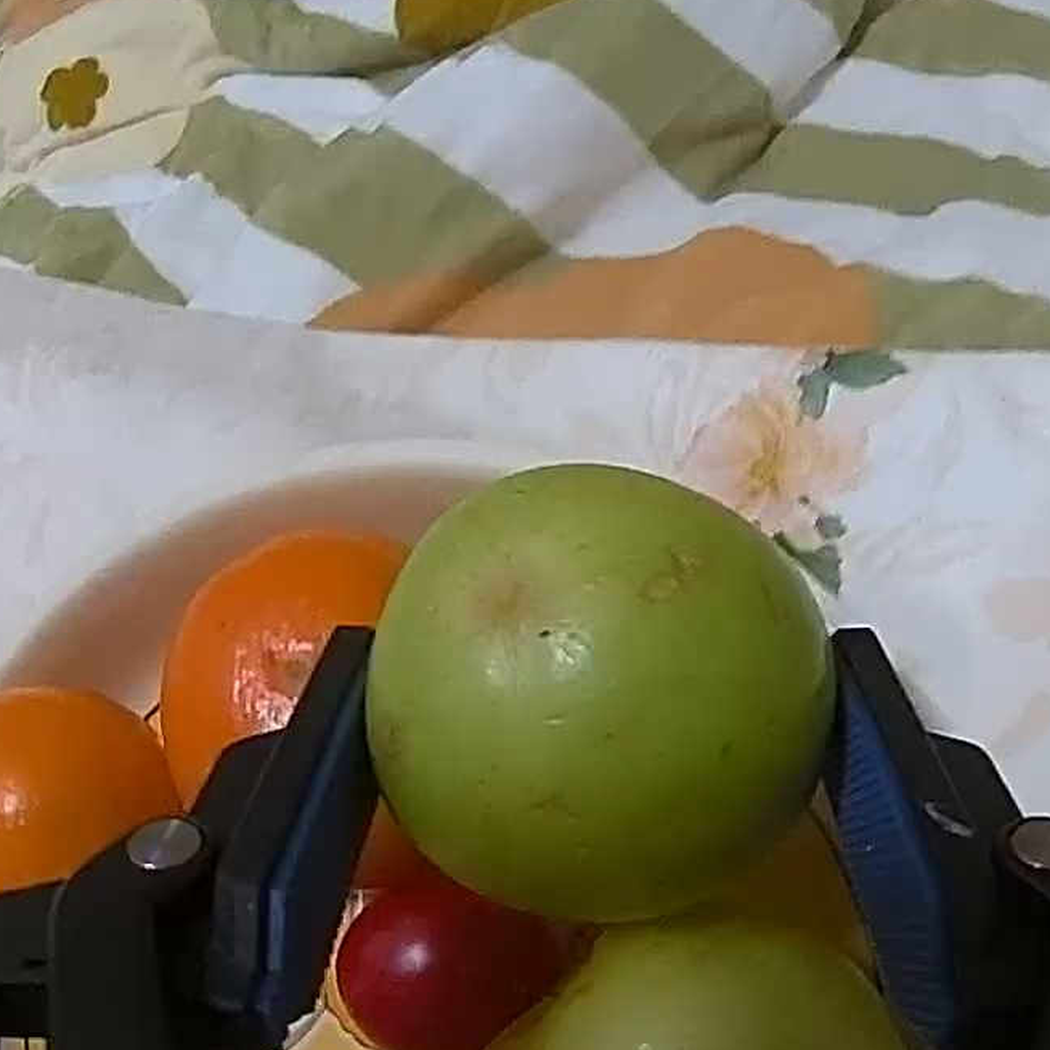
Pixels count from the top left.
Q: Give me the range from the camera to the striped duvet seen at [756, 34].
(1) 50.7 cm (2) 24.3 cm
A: (1)
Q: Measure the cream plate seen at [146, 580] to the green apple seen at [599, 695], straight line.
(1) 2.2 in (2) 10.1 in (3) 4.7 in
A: (3)
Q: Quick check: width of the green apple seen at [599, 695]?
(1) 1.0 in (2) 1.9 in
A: (2)
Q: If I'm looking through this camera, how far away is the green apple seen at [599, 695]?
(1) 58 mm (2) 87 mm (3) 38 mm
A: (2)
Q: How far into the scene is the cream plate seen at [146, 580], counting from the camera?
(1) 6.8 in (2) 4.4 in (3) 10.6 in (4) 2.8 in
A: (1)
